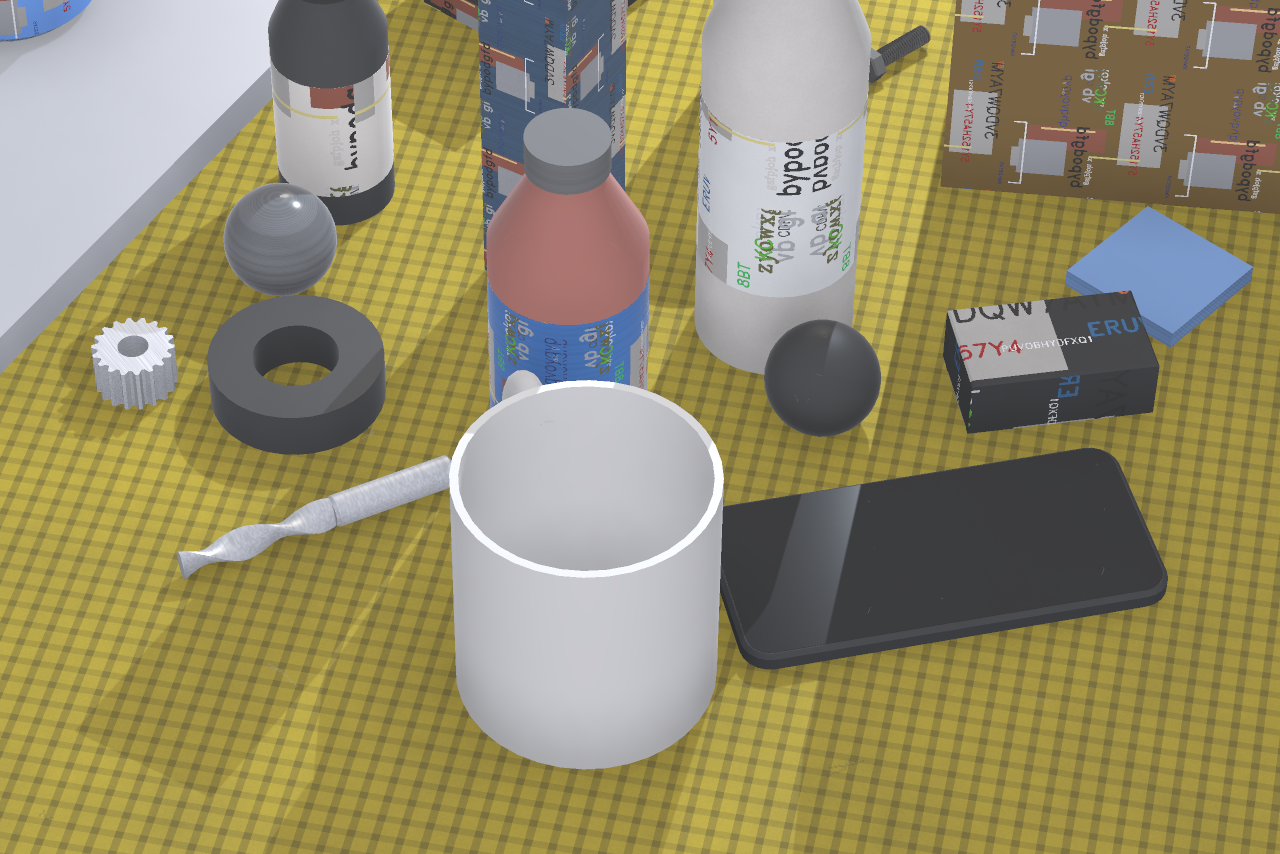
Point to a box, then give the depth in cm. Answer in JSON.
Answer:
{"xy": [1050, 361], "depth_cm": 143.6}

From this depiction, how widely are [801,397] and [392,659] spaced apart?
0.179 metres

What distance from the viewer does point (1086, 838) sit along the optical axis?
1312 mm

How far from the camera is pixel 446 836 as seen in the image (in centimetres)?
131.0

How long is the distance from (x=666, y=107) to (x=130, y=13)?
0.723ft

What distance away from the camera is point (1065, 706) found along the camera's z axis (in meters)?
1.353

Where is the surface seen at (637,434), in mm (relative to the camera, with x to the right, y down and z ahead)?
(-1, 3, 1336)

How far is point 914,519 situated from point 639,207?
0.658 ft

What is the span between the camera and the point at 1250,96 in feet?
4.892

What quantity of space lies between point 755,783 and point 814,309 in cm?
20.4

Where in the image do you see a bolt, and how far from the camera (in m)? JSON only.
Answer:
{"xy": [896, 51], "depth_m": 1.587}

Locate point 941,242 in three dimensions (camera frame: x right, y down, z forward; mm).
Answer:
(117, -71, 1519)

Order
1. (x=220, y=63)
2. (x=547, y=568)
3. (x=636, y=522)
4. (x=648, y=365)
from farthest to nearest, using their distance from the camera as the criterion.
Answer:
(x=220, y=63), (x=648, y=365), (x=636, y=522), (x=547, y=568)

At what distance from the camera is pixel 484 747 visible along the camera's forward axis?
1.337m

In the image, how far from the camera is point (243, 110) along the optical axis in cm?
155.7

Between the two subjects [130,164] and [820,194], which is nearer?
[820,194]

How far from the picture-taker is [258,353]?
4.765 feet

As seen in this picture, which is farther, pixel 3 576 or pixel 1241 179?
pixel 1241 179

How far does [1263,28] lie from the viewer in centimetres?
146.7
